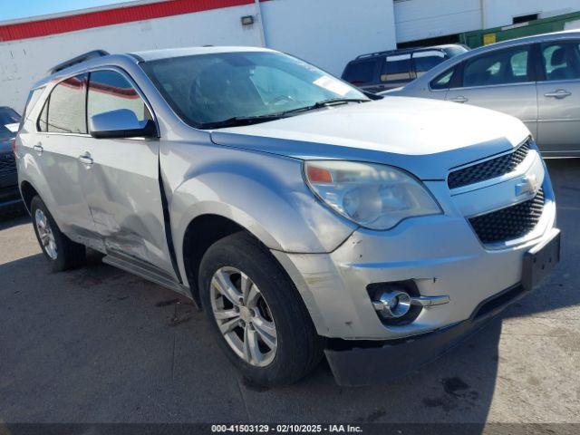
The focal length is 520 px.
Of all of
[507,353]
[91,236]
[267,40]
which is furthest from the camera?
[267,40]

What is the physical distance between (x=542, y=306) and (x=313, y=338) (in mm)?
1623

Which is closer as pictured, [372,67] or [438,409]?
[438,409]

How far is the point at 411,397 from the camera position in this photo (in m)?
2.48

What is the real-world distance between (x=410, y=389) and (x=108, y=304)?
99.8 inches

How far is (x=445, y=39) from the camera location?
21297mm

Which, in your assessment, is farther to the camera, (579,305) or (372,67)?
(372,67)

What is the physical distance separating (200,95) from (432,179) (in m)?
1.61

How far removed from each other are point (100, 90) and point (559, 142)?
4920 mm

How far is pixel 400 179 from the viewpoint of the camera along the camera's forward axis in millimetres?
2168

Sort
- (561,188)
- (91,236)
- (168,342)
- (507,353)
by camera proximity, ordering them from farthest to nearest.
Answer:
(561,188) > (91,236) > (168,342) > (507,353)

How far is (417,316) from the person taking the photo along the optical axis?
2.17m

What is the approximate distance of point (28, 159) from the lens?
4.68m

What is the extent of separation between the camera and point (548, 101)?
19.3 ft

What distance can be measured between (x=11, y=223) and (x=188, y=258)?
6.19m

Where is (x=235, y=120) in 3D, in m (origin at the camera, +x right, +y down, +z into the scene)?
(-0.31, -0.55, 2.92)

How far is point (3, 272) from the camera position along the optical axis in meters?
5.34

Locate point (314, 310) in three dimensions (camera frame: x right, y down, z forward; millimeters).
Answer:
(102, 396, 2213)

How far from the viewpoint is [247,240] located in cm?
245

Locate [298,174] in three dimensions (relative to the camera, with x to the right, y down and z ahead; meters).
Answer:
(0.04, -0.18, 2.22)

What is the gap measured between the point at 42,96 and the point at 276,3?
52.3 feet

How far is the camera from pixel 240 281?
2645 mm
